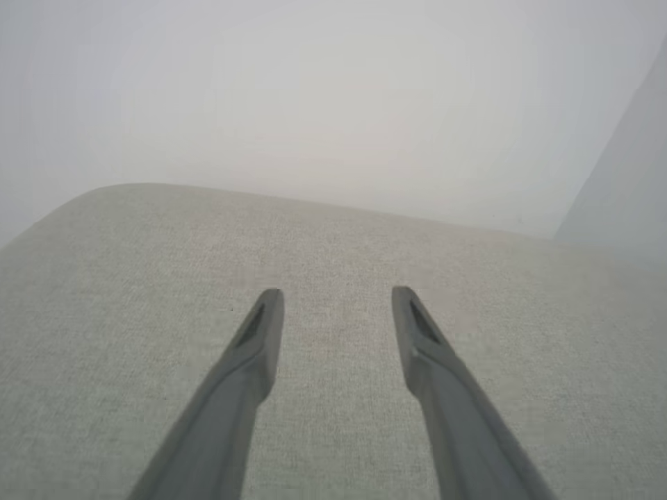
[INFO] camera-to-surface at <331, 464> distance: 7.7 inches
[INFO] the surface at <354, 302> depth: 12.1 inches
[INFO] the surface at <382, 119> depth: 24.8 inches
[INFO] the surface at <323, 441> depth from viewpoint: 8.1 inches
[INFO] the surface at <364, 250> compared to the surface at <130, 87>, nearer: The surface at <364, 250>
